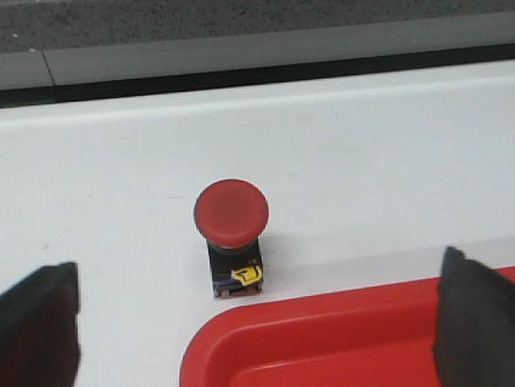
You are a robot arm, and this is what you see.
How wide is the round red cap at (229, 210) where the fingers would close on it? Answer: ~1.5 in
